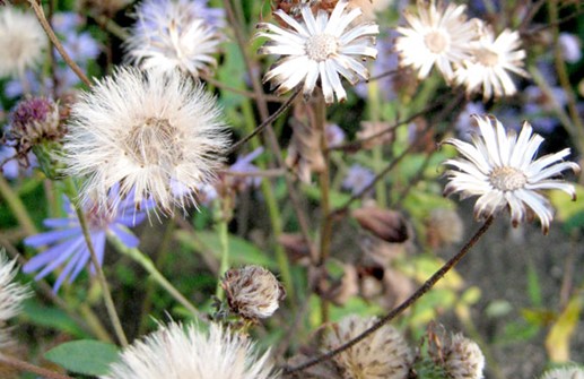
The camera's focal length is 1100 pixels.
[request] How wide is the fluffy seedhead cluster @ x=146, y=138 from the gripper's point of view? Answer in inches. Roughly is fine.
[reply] about 1 inch
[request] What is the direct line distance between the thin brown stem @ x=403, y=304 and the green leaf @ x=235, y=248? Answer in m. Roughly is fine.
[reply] about 0.11 meters
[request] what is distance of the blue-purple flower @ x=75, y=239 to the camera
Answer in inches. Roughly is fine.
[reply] about 9 inches
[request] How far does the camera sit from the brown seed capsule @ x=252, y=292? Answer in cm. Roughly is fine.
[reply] about 16 centimeters
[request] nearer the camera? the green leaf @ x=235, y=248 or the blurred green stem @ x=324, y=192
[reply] the blurred green stem
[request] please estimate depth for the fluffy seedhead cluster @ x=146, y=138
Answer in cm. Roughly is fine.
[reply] about 17 centimeters
